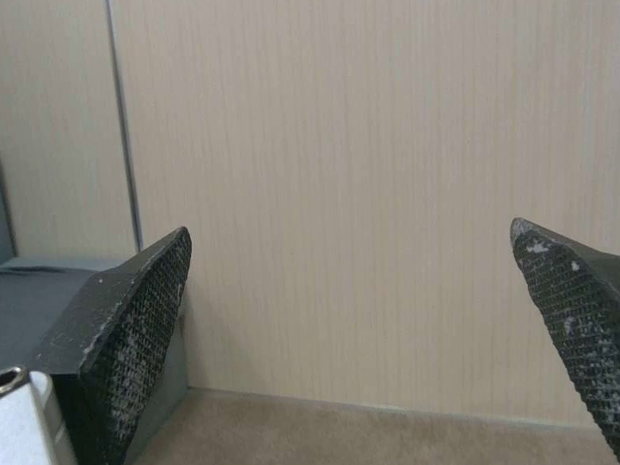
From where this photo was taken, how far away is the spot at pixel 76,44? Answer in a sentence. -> The spot at pixel 76,44 sits about 87.7 centimeters away.
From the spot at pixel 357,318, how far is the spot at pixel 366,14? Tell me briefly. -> Approximately 46.8 centimeters.
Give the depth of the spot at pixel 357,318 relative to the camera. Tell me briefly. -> 85.4 centimeters or so.
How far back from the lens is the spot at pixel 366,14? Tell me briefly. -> Looks like 70.6 centimeters.
